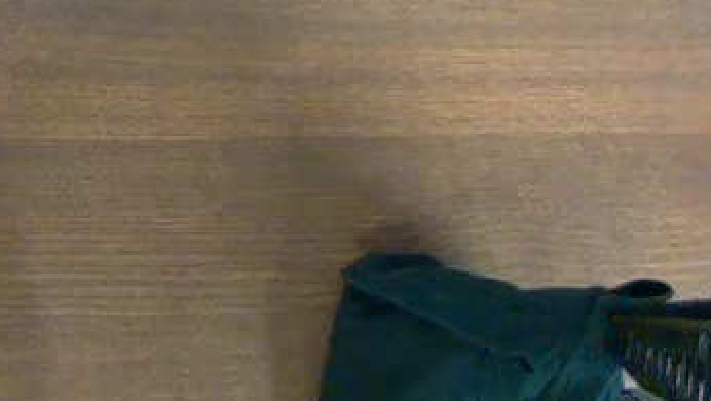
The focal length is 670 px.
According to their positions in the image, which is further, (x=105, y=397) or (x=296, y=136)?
(x=296, y=136)

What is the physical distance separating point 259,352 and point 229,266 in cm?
5.3

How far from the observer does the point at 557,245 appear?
1.457 ft

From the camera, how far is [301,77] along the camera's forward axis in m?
0.42

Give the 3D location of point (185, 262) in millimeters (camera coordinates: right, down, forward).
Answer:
(-99, 36, 380)

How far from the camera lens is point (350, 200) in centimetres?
41.4

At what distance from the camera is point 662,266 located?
18.14 inches

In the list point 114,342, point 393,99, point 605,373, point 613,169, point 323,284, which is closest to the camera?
point 605,373

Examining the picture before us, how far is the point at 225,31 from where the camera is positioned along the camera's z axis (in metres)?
0.42

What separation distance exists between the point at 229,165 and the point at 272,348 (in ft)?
0.36

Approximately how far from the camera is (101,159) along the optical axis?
0.38 metres

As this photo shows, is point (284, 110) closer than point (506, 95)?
Yes

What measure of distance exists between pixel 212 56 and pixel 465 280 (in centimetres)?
20.3

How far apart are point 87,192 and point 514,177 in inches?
10.56

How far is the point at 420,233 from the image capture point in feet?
1.38

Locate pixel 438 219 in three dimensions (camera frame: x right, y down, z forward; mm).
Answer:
(51, 11, 427)

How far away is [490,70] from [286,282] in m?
0.20

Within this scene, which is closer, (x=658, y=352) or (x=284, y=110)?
(x=658, y=352)

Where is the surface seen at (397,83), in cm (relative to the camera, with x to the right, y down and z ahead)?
(2.6, -7.6, 43.9)

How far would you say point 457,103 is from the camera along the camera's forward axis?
0.45 meters

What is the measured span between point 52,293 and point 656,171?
0.40 m

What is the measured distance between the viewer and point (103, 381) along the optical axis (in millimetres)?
355

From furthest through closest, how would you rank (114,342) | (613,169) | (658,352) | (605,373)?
(613,169), (114,342), (605,373), (658,352)
